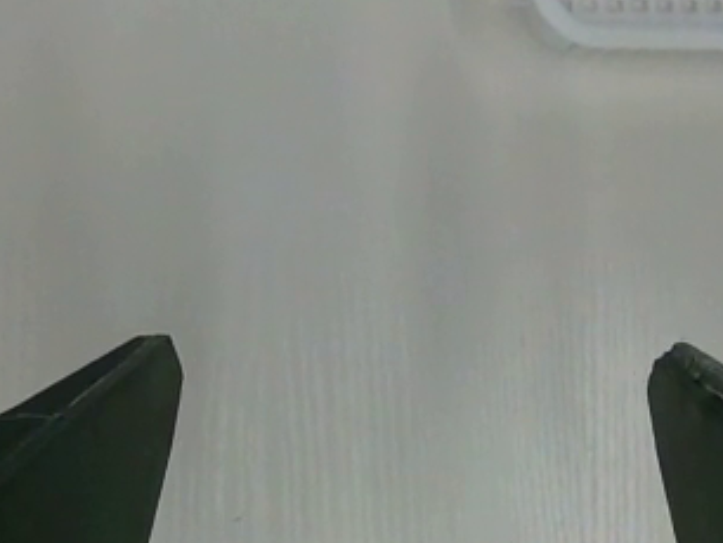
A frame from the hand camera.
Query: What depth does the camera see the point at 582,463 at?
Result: 31.6 cm.
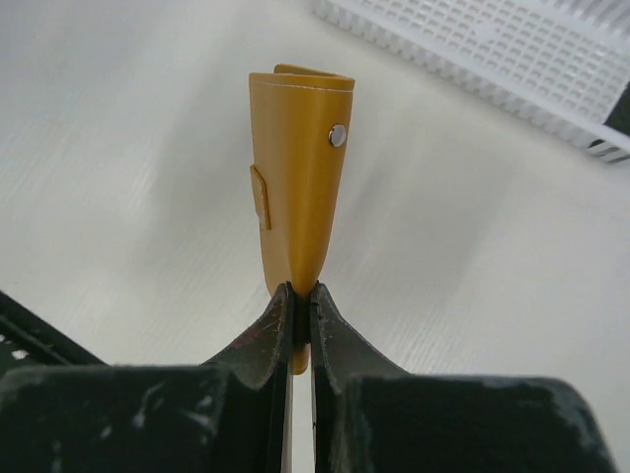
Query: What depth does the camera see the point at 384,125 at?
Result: 26.3 cm.
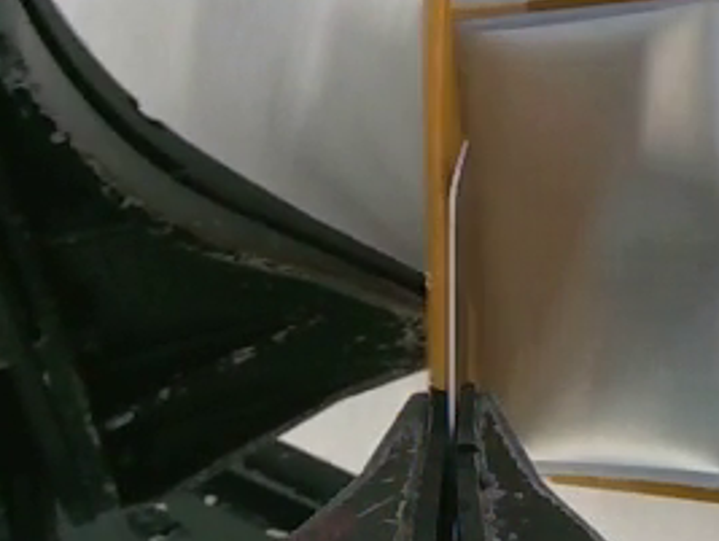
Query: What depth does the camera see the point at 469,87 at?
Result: 20.0 cm.
